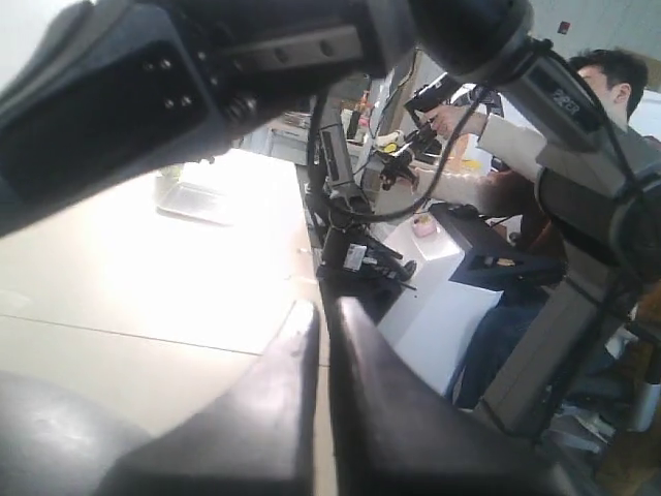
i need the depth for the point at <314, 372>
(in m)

0.090

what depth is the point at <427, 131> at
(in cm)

106.7

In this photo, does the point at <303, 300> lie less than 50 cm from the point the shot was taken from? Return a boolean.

False

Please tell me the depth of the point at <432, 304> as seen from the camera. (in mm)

1010

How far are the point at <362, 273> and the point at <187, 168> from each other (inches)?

22.9

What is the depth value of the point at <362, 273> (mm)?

964

